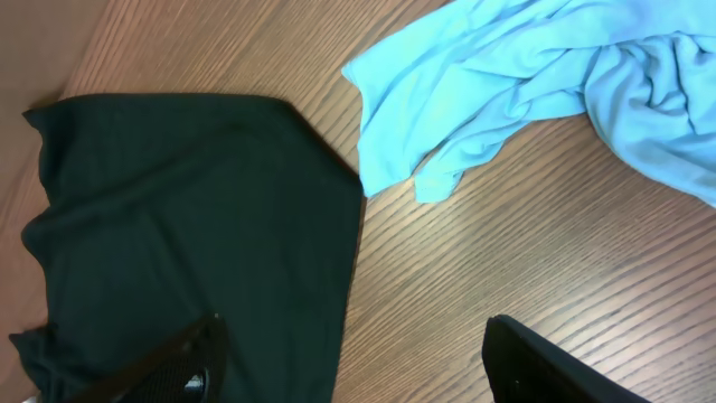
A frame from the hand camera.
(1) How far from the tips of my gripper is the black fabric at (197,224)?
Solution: 376 mm
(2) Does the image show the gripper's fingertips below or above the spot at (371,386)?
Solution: above
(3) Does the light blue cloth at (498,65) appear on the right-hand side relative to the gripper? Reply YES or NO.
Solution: YES
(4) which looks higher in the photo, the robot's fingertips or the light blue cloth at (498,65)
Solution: the light blue cloth at (498,65)
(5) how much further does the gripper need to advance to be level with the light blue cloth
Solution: 201 mm
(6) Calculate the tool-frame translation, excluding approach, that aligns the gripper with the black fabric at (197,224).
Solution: 186 mm left, then 130 mm down
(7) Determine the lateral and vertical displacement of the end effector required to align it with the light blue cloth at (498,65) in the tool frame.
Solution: 100 mm right, then 52 mm up
